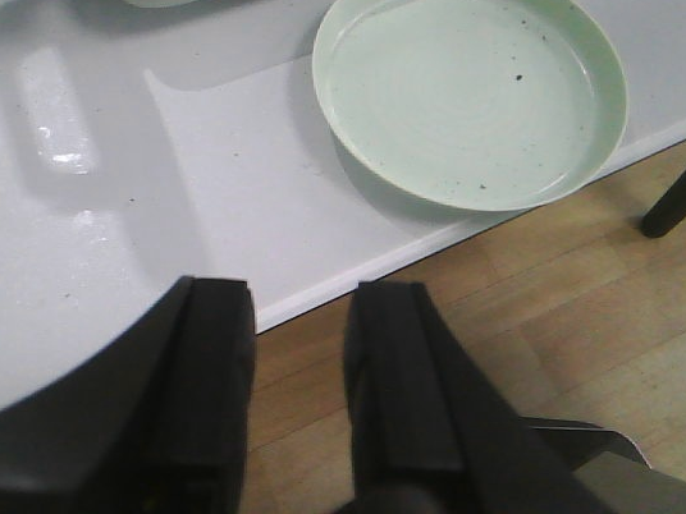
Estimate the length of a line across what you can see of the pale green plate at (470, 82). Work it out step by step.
Actual size ≈ 18.2 cm
Opposite edges: (314, 53), (626, 115)
Size in the image = √((626 - 314)² + (115 - 53)²) = 318 px
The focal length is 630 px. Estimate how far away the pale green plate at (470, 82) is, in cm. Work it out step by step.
Distance = focal length × actual size / size in the image = 630 × 18.2 / 318 = 36.1 cm
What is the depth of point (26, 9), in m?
0.402
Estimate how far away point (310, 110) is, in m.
0.375
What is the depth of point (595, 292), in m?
1.138
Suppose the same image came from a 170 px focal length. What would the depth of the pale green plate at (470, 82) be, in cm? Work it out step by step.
Distance = focal length × actual size / size in the image = 170 × 18.2 / 318 = 9.7 cm
